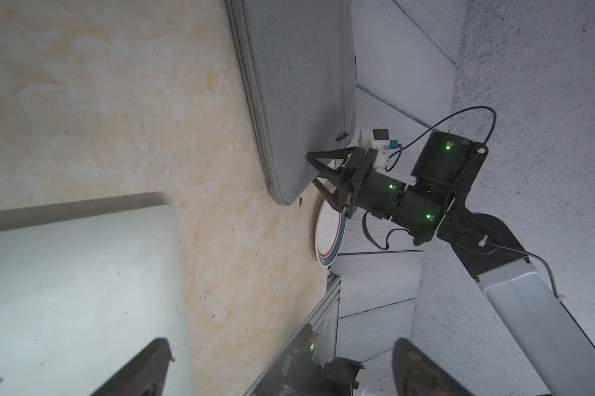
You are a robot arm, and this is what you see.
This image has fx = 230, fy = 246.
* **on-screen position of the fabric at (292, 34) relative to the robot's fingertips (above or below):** above
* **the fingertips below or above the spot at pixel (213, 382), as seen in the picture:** above
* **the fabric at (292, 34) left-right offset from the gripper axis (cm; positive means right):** 2.7
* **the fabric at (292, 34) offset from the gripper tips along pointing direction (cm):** 28.9
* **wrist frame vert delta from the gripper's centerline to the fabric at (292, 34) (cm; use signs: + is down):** -14.3
